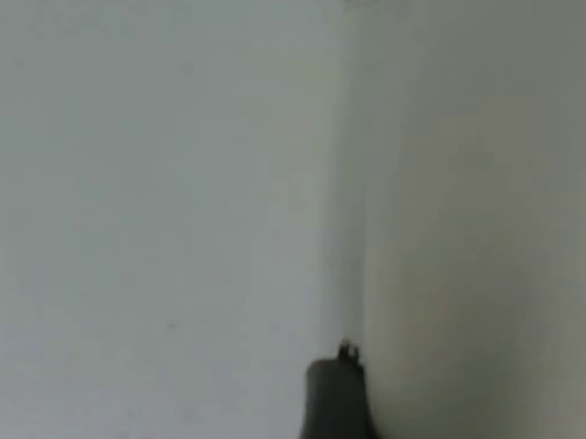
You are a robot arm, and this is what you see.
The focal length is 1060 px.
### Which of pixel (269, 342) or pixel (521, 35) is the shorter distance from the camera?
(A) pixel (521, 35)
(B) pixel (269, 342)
A

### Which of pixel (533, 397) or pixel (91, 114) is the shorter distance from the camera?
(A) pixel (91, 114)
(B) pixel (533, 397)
B

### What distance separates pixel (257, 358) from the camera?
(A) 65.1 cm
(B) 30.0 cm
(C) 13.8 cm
C

